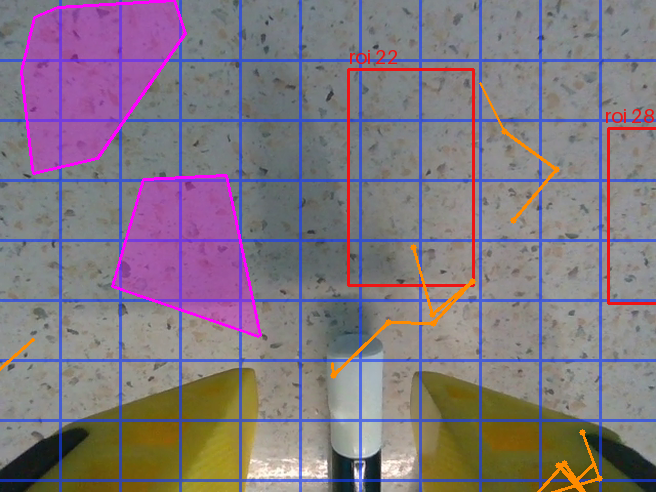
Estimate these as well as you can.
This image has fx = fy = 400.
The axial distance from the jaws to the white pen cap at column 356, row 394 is 0.011 m.
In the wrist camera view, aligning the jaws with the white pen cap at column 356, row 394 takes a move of 0.006 m to the right and 0.012 m down.
